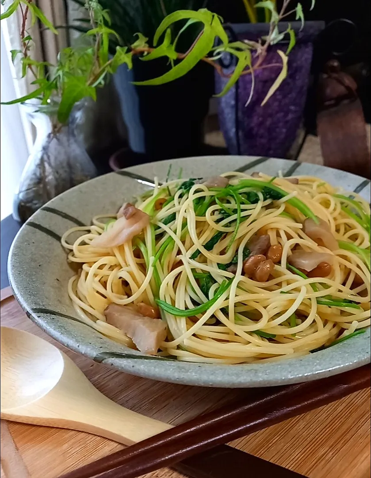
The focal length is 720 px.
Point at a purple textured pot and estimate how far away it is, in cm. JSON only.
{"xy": [279, 107], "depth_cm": 66.7}
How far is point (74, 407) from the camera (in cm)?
45.0
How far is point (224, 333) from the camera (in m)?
0.47
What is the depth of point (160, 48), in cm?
54.1
